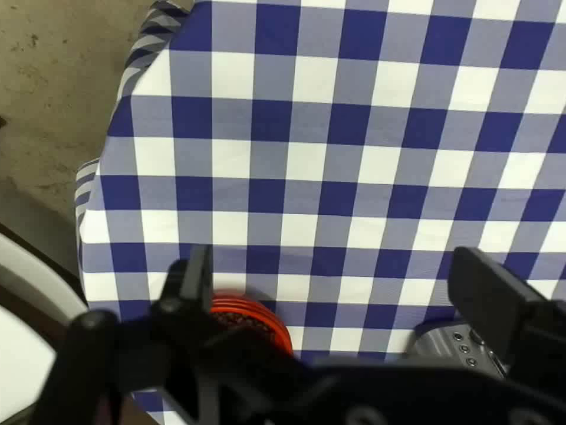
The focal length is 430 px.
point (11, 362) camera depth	0.849 metres
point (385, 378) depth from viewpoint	0.094 metres
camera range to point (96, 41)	1.131 metres
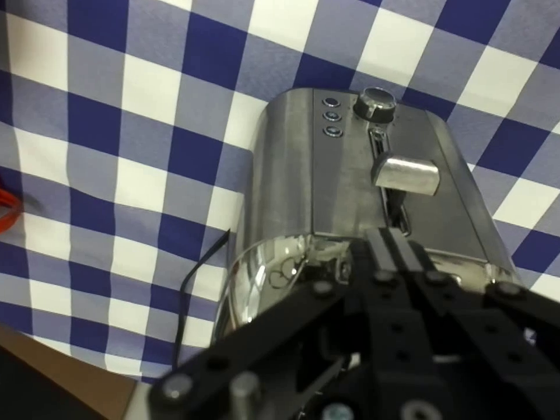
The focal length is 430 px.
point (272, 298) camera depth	0.196 metres
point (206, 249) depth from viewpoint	0.422 metres
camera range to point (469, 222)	0.213 metres
